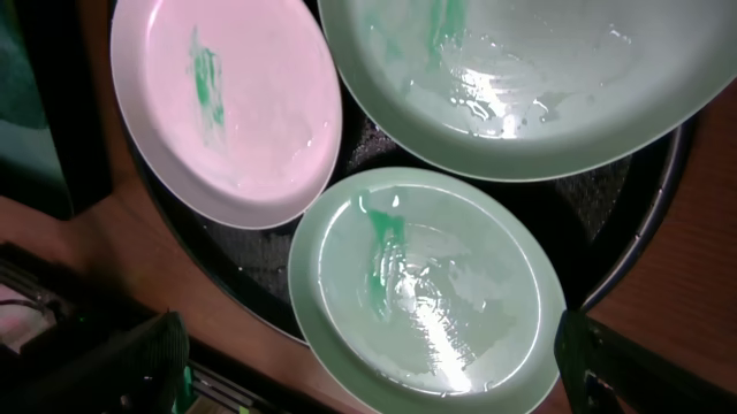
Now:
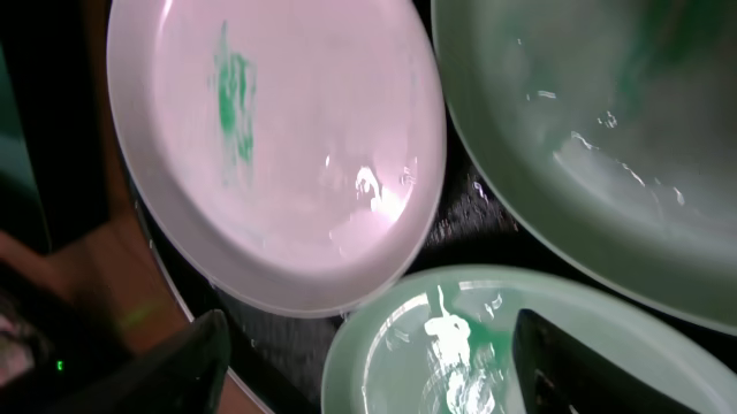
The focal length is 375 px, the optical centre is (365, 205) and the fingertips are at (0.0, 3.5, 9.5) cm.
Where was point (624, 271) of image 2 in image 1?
[453, 160]
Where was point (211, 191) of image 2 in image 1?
[195, 151]
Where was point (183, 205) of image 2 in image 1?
[176, 165]
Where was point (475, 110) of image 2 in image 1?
[358, 73]
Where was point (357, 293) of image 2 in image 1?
[303, 205]
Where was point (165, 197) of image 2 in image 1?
[162, 160]
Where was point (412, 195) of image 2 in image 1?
[330, 132]
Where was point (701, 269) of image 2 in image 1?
[491, 152]
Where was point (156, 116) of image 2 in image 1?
[149, 99]
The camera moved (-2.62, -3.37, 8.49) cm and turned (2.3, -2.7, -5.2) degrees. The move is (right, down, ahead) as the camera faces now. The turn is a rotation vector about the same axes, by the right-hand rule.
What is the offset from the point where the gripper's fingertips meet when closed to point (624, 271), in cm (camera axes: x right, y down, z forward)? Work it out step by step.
In image 1: (453, 160)
Lens distortion: small
With the camera's turn undone = (453, 160) rotated by (-2.3, 2.7, 5.2) degrees = (475, 184)
Disparity in x = 475 - 624 = -149 px
Pixels from centre = 475 - 365 = 110 px
Depth = (focal length * move right - pixels from centre * move ahead) / disparity = (375 * (-2.62) - 110 * 8.49) / (-149) = (-982.5 - 933.9) / (-149) = -1916.4 / (-149) = 12.9 cm
Right of the camera = (x - centre x) * depth / focal length = (624 - 365) * 12.9 / 375 = 8.9 cm
Down from the camera = (y - centre y) * depth / focal length = (271 - 205) * 12.9 / 375 = 2.3 cm
From the fingertips = (right, down, depth) - fingertips = (8.9, 2.3, 12.9) - (0.0, 3.5, 9.5) = (8.9, -1.2, 3.4) cm
Is that point where the fingertips would close? no
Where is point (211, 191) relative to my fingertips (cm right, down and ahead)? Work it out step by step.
In image 1: (195, 151)
Lens distortion: small
With the camera's turn undone = (195, 151) rotated by (-2.3, 2.7, 5.2) degrees = (221, 153)
Disparity in y = 153 - 191 = -38 px
Pixels from centre = 153 - 205 = -52 px
Depth = (focal length * move down - pixels from centre * move ahead) / disparity = (375 * (-3.37) - (-52) * 8.49) / (-38) = (-1263.75 - (-441.48)) / (-38) = -822.27 / (-38) = 21.6 cm
Right of the camera = (x - centre x) * depth / focal length = (211 - 365) * 21.6 / 375 = -8.9 cm
Down from the camera = (y - centre y) * depth / focal length = (191 - 205) * 21.6 / 375 = -0.8 cm
From the fingertips = (right, down, depth) - fingertips = (-8.9, -0.8, 21.6) - (0.0, 3.5, 9.5) = (-8.9, -4.3, 12.1) cm
Is that point where the fingertips would close? no
